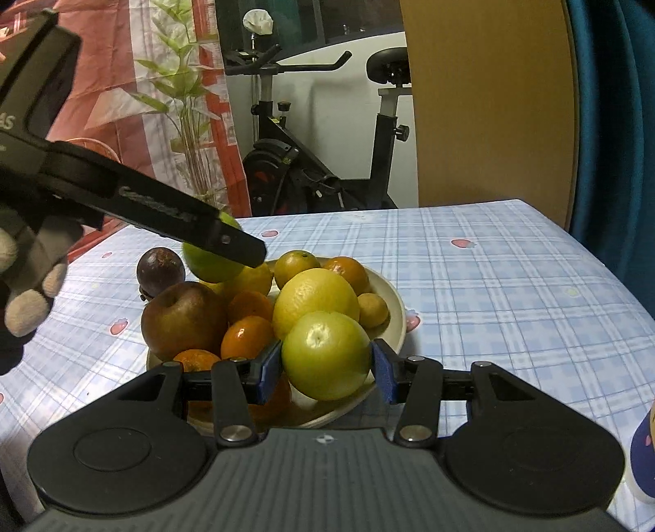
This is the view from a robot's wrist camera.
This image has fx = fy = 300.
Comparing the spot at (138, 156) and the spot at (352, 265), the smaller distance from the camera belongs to the spot at (352, 265).
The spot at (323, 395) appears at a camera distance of 12 cm.
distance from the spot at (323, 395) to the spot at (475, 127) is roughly 51 cm
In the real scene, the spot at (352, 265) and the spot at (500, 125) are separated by 39 cm, point to point.
